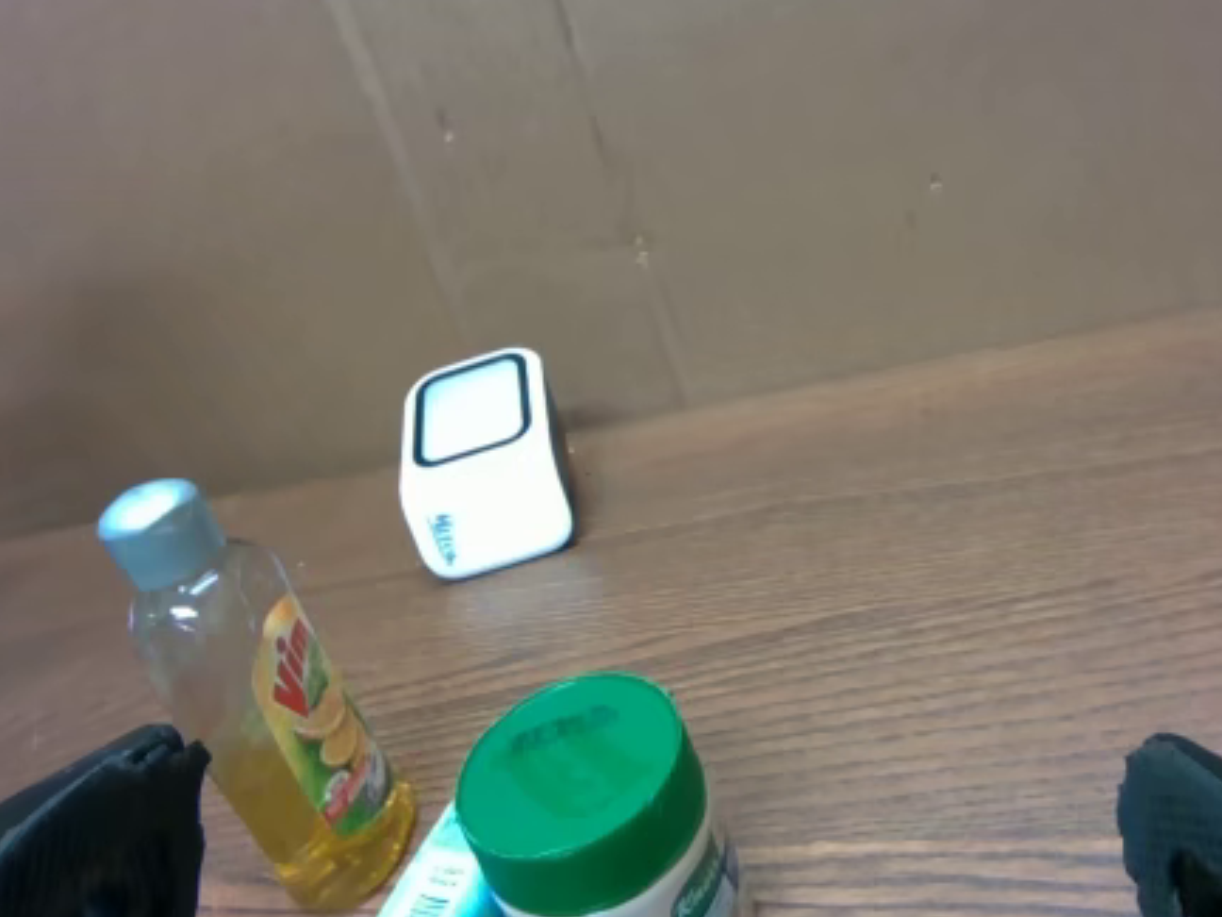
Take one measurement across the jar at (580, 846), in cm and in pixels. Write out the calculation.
Real size ≈ 6.1 cm
Edge pixels: (487, 885), (707, 795)
Size in pixels = √((707 - 487)² + (885 - 795)²) = 238 px
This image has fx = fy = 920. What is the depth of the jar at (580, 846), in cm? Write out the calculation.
Depth = focal length × real size / size in pixels = 920 × 6.1 / 238 = 23.6 cm
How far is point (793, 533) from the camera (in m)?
0.47
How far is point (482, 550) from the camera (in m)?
0.52
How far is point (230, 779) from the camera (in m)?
0.31
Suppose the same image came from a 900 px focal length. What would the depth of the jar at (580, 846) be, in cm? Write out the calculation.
Depth = focal length × real size / size in pixels = 900 × 6.1 / 238 = 23.1 cm
